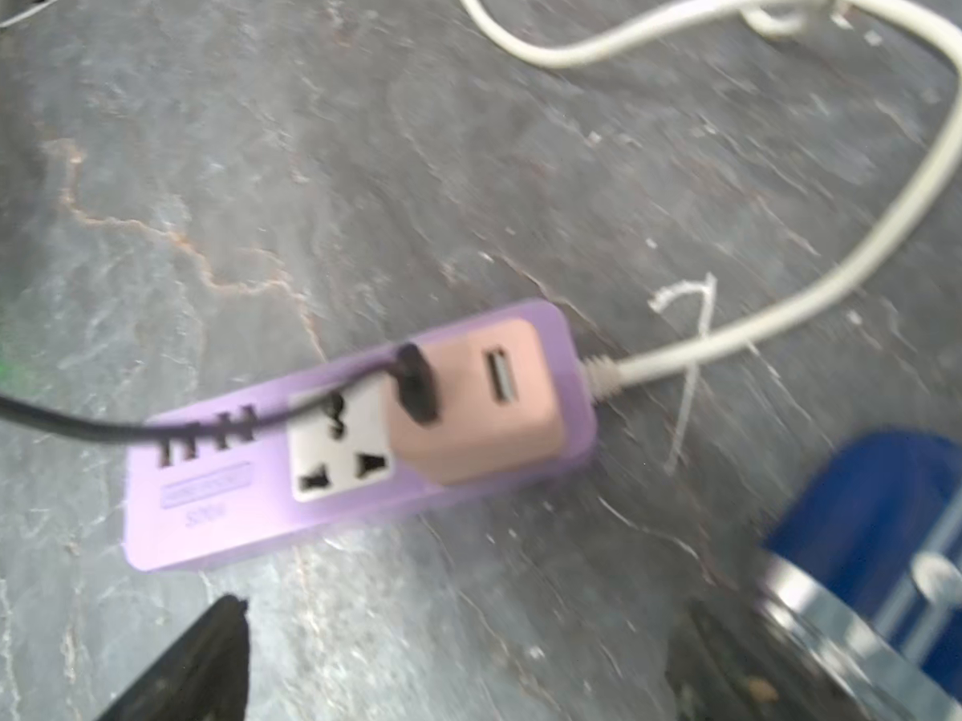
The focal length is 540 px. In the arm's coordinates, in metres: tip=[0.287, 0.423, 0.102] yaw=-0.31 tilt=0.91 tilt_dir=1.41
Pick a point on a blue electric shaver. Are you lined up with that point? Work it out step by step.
Blue electric shaver: pixel (916, 580)
Going straight down, the gripper lands at: (516, 603)
Offset right in the picture ≈ 0.100 m
Offset up in the picture ≈ 0.008 m
Picture right, in the arm's axes = (cos(yaw), sin(yaw)) = (cos(-0.31), sin(-0.31)) = (0.952, -0.305)
Picture up, in the arm's axes = (-sin(yaw), cos(yaw)) = (0.305, 0.952)
Move = offset right · picture right + offset up · picture up = 0.100 · (0.952, -0.305) + 0.008 · (0.305, 0.952) = (0.098, -0.023) m
New position = tip + move = (0.287, 0.423) + (0.098, -0.023) = (0.385, 0.400) m
Length of the move = √(0.098² + (-0.023)²) = 0.101 m
Lined up (within 0.02 m)? 0.101 ≥ 0.02, so no
